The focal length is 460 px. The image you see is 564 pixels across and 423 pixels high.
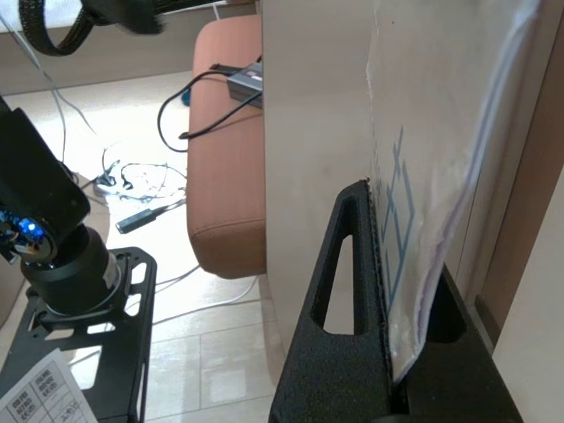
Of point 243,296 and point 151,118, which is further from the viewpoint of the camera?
point 151,118

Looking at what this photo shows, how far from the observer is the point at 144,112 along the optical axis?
180.5cm

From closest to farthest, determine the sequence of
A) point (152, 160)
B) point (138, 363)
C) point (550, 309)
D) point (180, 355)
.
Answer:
point (550, 309), point (138, 363), point (180, 355), point (152, 160)

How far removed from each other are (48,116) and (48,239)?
1662mm

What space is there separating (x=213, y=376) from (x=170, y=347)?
0.138 meters

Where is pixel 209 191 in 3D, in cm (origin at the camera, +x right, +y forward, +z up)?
(-12.4, 83.5, 3.6)

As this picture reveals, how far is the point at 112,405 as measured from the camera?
461 mm

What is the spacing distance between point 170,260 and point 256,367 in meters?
0.418

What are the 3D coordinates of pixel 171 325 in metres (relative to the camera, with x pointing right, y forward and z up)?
(-0.265, 1.158, -0.280)

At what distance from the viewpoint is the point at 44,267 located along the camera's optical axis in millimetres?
487

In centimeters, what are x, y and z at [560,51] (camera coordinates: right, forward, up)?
(39.8, 61.9, 22.9)

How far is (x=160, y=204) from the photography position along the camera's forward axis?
56.79 inches

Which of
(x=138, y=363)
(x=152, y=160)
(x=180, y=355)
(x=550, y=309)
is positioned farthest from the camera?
(x=152, y=160)

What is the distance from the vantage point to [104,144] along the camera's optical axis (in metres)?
1.706

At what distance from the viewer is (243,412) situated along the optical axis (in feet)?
3.197

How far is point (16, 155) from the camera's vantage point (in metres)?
0.421

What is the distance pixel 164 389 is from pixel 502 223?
2.659 ft

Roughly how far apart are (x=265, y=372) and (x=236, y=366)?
7.2 centimetres

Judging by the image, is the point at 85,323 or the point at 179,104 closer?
the point at 85,323

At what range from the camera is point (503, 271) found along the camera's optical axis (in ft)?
3.014

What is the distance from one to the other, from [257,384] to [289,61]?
71.3 centimetres

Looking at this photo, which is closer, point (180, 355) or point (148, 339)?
point (148, 339)

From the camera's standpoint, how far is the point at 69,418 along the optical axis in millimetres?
312
